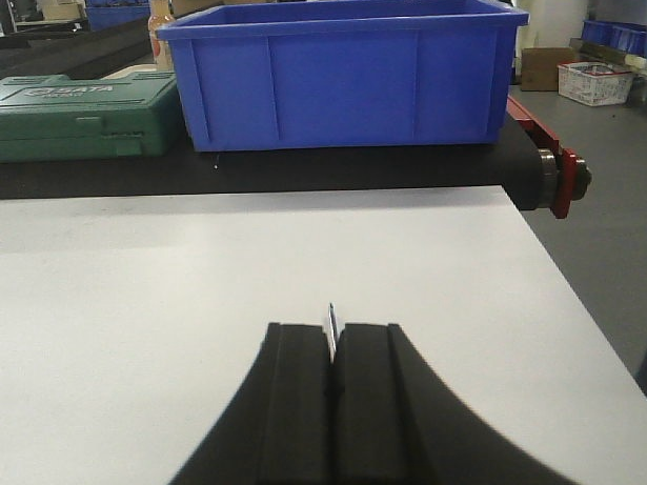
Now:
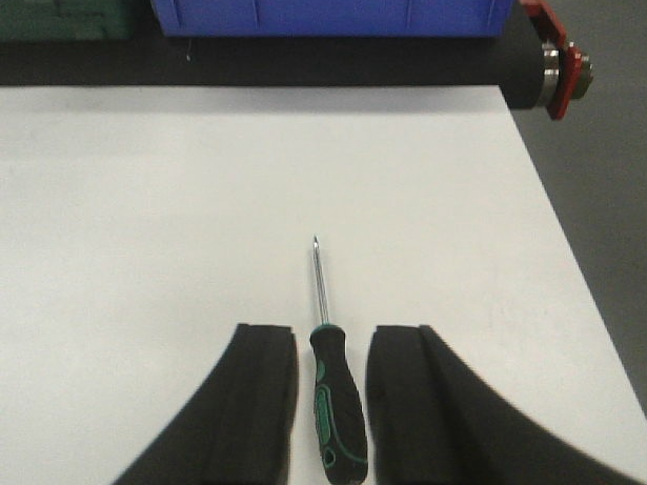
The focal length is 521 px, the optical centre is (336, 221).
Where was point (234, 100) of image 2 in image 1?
[255, 202]
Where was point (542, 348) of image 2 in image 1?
[570, 403]
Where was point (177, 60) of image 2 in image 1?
[205, 171]
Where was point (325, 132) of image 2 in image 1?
[340, 223]
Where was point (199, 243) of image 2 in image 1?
[218, 315]
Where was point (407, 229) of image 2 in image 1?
[422, 300]
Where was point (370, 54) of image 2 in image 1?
[380, 161]
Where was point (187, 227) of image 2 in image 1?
[207, 303]
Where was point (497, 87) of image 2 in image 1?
[500, 187]
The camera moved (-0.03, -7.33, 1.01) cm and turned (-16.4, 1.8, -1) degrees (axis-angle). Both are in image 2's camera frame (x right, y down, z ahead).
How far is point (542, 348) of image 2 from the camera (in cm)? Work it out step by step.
Same point in image 1: (570, 403)
Lens distortion: small
Corrected for the turn = (570, 403) rotated by (16.4, -1.8, 1) degrees = (537, 249)
Disparity in y = 249 - 348 = -99 px
Pixels from centre = 249 - 221 = 28 px
Depth = (focal length · move down - pixels from centre · move ahead) / disparity = (521 · (-7.33) - 28 · 1.01) / (-99) = (-3818.93 - 28.28) / (-99) = -3847.21 / (-99) = 38.9 cm
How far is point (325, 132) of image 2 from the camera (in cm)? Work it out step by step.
Same point in image 1: (340, 223)
Lens distortion: small
Corrected for the turn = (340, 223) rotated by (16.4, -1.8, 1) degrees = (325, 70)
Disparity in y = 70 - 132 = -62 px
Pixels from centre = 70 - 221 = -151 px
Depth = (focal length · move down - pixels from centre · move ahead) / disparity = (521 · (-7.33) - (-151) · 1.01) / (-62) = (-3818.93 - (-152.51)) / (-62) = -3666.42 / (-62) = 59.1 cm
